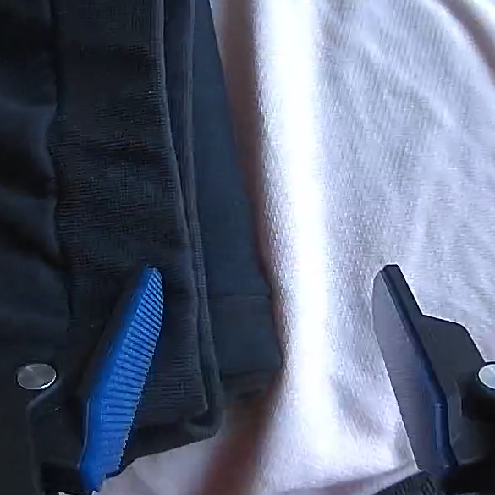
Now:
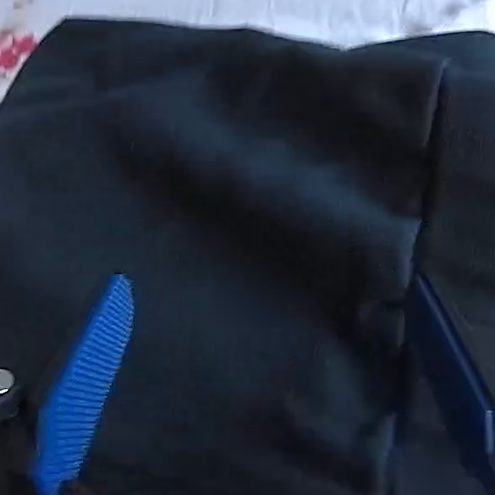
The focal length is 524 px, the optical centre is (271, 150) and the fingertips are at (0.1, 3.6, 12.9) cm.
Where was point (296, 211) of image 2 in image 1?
out of view
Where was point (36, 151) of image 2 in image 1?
out of view
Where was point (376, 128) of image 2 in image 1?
[13, 20]
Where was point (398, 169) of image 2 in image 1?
[30, 57]
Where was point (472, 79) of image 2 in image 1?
out of view
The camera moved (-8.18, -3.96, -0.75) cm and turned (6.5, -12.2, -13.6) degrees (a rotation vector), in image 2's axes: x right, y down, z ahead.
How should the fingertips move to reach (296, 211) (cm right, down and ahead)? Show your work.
Match in image 1: out of view, so can't triangulate
Depth ≈ 17.9 cm
Right of the camera = (x - centre x) × depth / focal length = (296 - 271) × 17.9 / 524 = 0.9 cm
Down from the camera = (y - centre y) × depth / focal length = (211 - 150) × 17.9 / 524 = 2.1 cm
From the fingertips = (right, down, depth) - fingertips = (0.9, 2.1, 17.9) - (0.1, 3.6, 12.9) = (0.8, -1.5, 5.0) cm
Between the fingers? no
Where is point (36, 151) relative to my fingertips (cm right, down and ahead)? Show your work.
Match in image 1: out of view, so can't triangulate
Depth ≈ 24.1 cm
Right of the camera ≈ -11.6 cm
Down from the camera ≈ 0.1 cm
From the fingertips = (right, down, depth) - fingertips = (-11.6, 0.1, 24.1) - (0.1, 3.6, 12.9) = (-11.7, -3.5, 11.2) cm
Between the fingers? no
